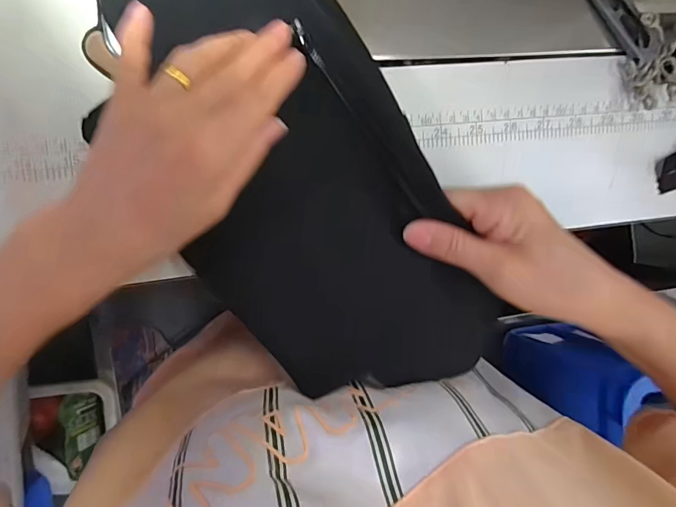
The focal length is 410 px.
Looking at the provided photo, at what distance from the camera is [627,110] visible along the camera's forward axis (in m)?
0.305

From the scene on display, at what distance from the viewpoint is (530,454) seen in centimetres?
22.6

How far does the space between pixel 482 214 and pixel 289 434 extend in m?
0.153

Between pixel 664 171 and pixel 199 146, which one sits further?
pixel 664 171

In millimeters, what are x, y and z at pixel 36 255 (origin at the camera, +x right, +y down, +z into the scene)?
(-135, 0, 175)

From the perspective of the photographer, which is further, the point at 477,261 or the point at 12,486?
the point at 12,486

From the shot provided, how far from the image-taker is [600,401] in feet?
1.467

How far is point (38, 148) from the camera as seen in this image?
0.216 meters

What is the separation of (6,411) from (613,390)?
1.830 ft

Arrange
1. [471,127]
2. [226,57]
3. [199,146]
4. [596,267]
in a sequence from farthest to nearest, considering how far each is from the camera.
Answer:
[471,127], [596,267], [226,57], [199,146]

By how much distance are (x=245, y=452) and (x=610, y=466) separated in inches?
7.65

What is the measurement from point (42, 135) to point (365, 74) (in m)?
0.186

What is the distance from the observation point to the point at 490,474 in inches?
7.97

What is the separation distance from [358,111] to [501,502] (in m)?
0.204

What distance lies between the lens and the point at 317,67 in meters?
0.227

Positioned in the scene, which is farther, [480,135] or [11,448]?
[11,448]

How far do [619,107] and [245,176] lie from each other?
276mm

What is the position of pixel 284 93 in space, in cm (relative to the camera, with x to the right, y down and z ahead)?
(-2.7, -8.1, 20.1)

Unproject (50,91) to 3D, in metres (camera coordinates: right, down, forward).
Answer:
(-0.161, -0.091, 0.214)

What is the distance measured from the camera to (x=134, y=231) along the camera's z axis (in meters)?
0.171

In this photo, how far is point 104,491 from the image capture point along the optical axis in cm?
22.4

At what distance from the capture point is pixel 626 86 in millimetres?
299

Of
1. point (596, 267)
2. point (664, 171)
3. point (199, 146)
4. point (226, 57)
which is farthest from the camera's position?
point (664, 171)
